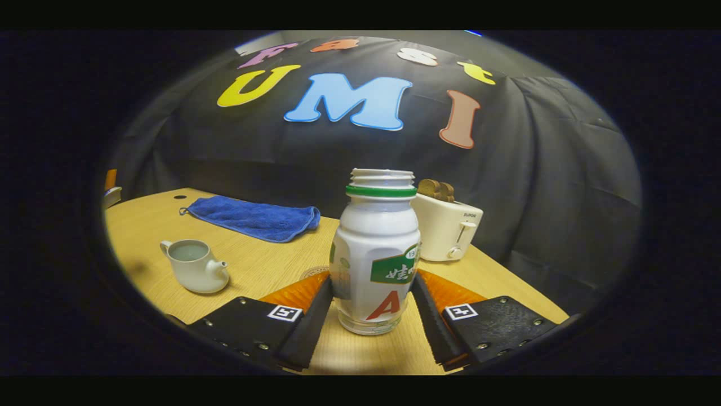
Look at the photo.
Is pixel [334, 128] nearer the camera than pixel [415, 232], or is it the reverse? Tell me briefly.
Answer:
Of pixel [334, 128] and pixel [415, 232], the one in front from the camera's view is pixel [415, 232].
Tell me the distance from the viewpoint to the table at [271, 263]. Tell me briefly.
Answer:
Along the camera's viewing axis, the table at [271, 263] is 250 mm out.
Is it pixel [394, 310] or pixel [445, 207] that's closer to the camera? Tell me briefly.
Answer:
Between pixel [394, 310] and pixel [445, 207], the one that comes first in depth is pixel [394, 310].
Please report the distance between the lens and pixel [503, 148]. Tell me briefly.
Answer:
The camera is separated from pixel [503, 148] by 484 mm.
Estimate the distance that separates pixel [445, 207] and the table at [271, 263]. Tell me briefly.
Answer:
The real-world distance between pixel [445, 207] and the table at [271, 263] is approximately 320 mm.
